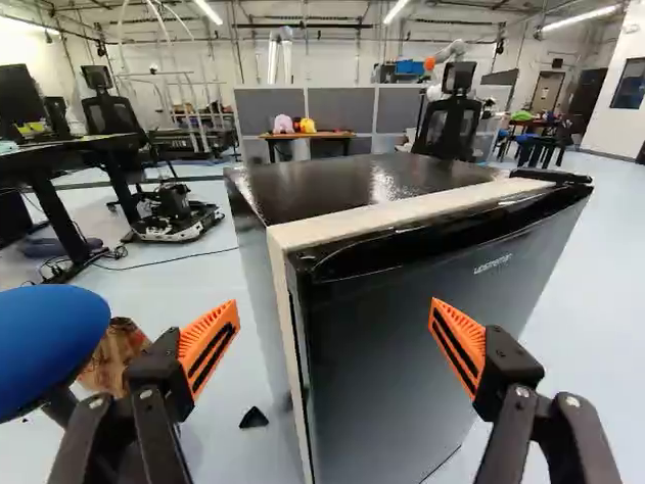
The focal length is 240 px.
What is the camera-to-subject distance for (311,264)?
173mm

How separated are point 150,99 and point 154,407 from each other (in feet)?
24.730

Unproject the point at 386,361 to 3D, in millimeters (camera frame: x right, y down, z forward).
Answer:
(70, 132, 259)

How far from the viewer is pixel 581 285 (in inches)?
52.44

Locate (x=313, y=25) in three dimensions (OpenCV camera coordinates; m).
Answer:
(-0.202, -4.870, 5.609)

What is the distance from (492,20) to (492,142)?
4.751m

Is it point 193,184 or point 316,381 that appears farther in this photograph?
point 193,184

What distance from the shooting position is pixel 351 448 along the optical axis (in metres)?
0.317

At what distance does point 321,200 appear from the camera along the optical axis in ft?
0.930

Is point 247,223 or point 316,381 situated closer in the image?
point 316,381

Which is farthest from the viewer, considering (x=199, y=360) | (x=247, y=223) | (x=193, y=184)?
(x=193, y=184)

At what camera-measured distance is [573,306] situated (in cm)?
117.9

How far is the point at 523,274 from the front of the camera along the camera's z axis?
33.1 centimetres

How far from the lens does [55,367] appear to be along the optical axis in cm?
37.0

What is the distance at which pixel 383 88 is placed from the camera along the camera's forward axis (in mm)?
2918

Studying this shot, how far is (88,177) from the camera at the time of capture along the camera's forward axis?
399.8cm

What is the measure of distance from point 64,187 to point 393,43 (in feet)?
23.284

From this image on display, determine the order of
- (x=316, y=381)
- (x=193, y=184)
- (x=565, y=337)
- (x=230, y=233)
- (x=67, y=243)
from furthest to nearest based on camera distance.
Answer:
(x=193, y=184) → (x=230, y=233) → (x=67, y=243) → (x=565, y=337) → (x=316, y=381)

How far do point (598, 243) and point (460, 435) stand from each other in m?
2.217

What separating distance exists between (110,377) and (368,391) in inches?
38.61

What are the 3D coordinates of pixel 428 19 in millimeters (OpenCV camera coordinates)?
(2439, -5100, 5594)

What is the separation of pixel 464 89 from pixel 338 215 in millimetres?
1836

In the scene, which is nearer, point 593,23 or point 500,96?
point 500,96
